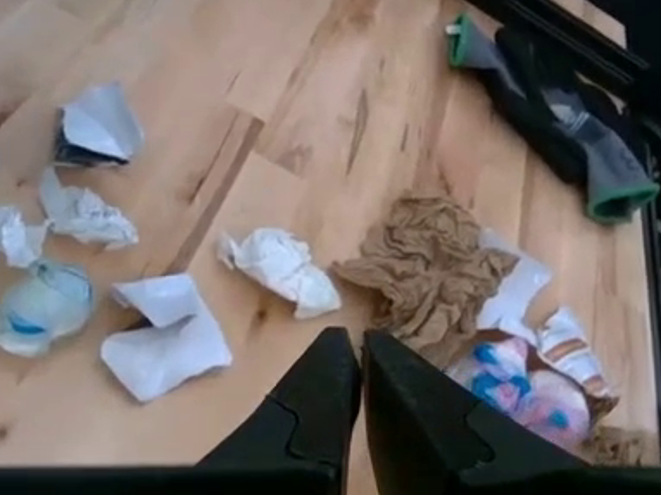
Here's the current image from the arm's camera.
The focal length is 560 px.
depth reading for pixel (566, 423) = 34.3 cm.
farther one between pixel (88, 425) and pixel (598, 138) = Pixel (598, 138).
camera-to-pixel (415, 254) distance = 38.5 cm.
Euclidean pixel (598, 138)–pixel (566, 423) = 31.2 cm.
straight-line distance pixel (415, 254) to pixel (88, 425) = 22.8 cm.
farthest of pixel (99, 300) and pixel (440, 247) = Pixel (440, 247).
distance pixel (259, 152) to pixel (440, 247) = 14.1 cm.
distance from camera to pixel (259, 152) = 39.2 cm.
